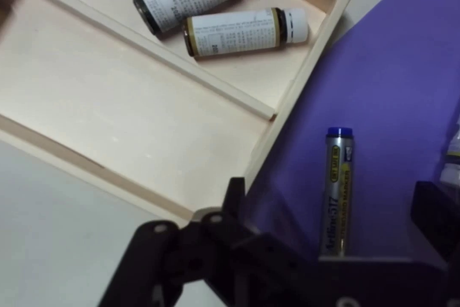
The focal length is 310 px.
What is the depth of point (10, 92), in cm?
20.1
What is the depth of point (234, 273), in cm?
9.8
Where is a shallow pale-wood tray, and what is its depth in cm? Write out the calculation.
Location: (156, 122)
Edge pixels: (173, 35), (173, 215)
Apparent size = 215 - 35 = 180 px
True size ≈ 11.9 cm
Distance from the camera = focal length · true size / apparent size = 310 · 11.9 / 180 = 20.5 cm
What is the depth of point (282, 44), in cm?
21.8
